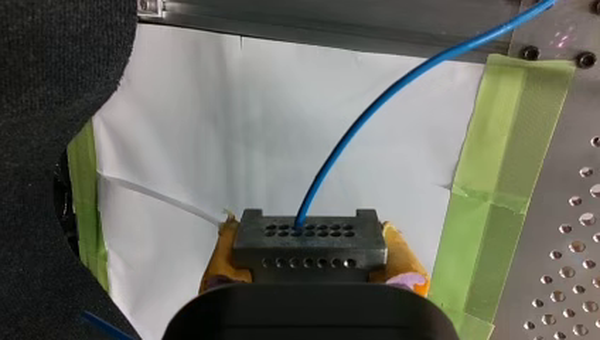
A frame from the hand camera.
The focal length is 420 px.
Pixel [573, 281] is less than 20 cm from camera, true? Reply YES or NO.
NO.
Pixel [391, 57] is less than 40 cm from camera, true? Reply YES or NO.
YES.
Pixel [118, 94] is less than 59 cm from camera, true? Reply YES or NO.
YES.
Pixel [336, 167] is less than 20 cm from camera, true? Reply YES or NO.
NO.
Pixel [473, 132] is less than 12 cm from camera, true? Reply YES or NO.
NO.
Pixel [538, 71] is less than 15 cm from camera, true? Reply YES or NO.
NO.
